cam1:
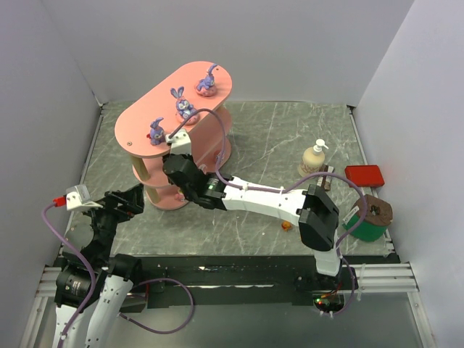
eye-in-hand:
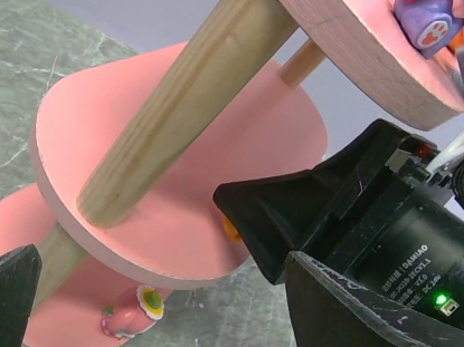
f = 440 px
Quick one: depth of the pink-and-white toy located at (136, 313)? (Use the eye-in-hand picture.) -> 36.5 centimetres
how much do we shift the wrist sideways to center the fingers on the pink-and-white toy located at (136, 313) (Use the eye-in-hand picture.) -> left by 3.0 centimetres
